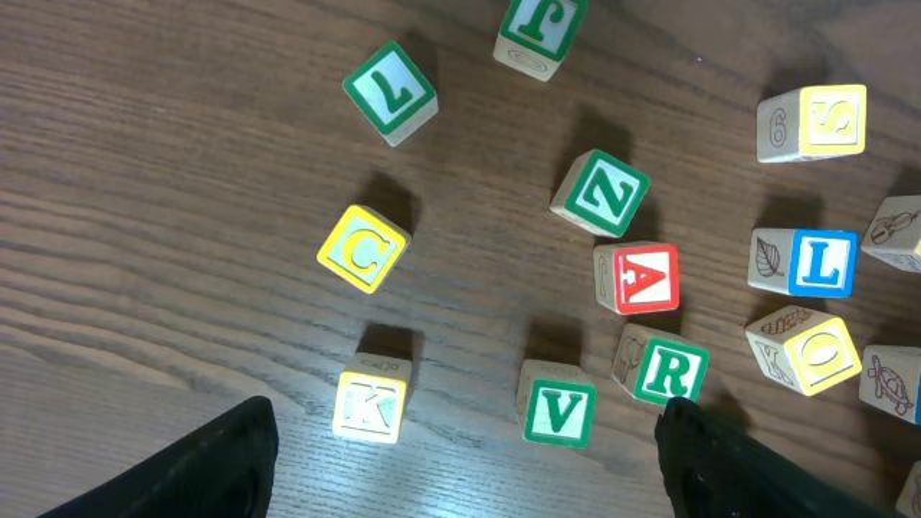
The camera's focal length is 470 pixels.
what side of the gripper is the yellow-faced cube at [366, 243] on, horizontally speaking, in this image?
(a) left
(b) right
a
With the gripper held fixed, is a leftward move what the light-wood cube at [808, 357] needs to line up with it?
(a) Yes
(b) No
a
Regarding the picture, is the yellow-faced cube at [366, 243] down or up from the light-wood cube at [808, 357]?
(a) down
(b) up
b
